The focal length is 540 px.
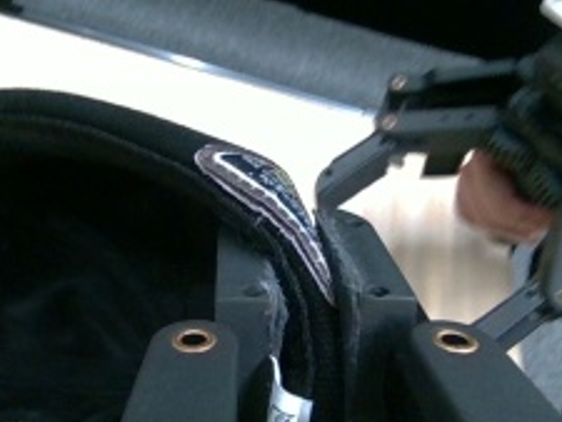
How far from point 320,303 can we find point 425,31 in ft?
4.153

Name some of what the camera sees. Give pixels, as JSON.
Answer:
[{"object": "small sewn label", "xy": [263, 188]}]

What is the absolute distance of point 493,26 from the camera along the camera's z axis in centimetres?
119.6

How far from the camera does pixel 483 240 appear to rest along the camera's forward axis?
14.25 inches

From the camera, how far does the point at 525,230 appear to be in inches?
10.46

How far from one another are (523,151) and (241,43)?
117.8 cm

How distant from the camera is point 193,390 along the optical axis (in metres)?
0.064

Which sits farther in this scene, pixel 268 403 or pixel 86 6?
pixel 86 6

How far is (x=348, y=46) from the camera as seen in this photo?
1.415m

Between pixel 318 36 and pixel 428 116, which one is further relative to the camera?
pixel 318 36

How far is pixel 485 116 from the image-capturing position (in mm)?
244

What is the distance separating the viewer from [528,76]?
0.238 m

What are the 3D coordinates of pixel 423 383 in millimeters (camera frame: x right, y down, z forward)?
(18, 22, 71)

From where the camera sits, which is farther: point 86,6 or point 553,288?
point 86,6

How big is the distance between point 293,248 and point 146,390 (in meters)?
0.038

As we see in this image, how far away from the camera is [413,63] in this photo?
1431 mm

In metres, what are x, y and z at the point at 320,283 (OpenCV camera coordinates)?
(0.007, 0.012, 0.092)

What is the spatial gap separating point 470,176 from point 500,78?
0.158 feet
